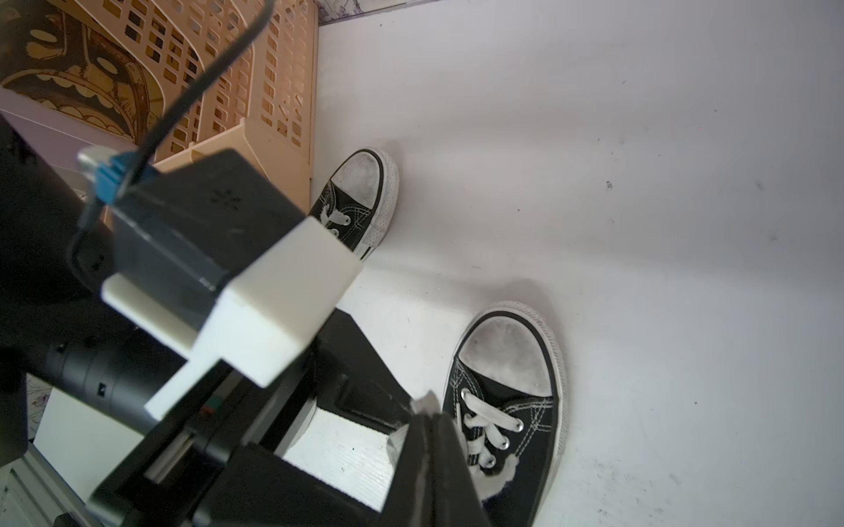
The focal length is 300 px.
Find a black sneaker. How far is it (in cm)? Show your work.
Pixel: (356, 203)
Opposite edges: (334, 173), (390, 220)
Size in the image = √((390 − 334)² + (220 − 173)²) = 73 px
Real size ≈ 7.6 cm
Depth = focal length × real size / size in the image = 300 × 7.6 / 73 = 31.2 cm
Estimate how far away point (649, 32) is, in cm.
25.8
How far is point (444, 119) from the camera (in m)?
0.318
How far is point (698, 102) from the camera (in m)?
0.233
